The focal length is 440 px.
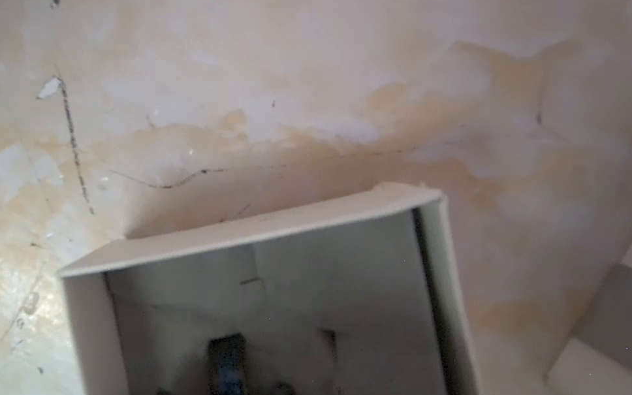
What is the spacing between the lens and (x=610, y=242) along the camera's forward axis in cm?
12.5

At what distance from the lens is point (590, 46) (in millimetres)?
121

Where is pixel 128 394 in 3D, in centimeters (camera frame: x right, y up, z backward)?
(-4.2, -4.1, -9.3)

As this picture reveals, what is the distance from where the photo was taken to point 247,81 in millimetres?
111

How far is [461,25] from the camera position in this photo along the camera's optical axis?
11.6cm

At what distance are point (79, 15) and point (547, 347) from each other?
0.14 m

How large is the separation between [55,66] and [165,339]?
72 millimetres

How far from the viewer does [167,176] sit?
110 mm

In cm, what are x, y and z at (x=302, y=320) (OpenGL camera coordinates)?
(-0.4, -2.3, -9.4)

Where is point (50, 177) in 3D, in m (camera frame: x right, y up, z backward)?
(-0.071, 0.005, -0.106)

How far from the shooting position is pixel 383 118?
0.12 metres

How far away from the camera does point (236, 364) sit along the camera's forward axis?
9.3 cm

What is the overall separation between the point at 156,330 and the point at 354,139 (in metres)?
0.07

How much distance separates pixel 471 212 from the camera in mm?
121

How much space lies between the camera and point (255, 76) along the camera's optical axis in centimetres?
11.1

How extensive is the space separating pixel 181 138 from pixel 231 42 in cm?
2.7

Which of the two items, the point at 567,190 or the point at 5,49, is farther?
the point at 567,190

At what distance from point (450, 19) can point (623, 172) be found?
5.4 cm

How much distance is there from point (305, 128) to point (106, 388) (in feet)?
0.24
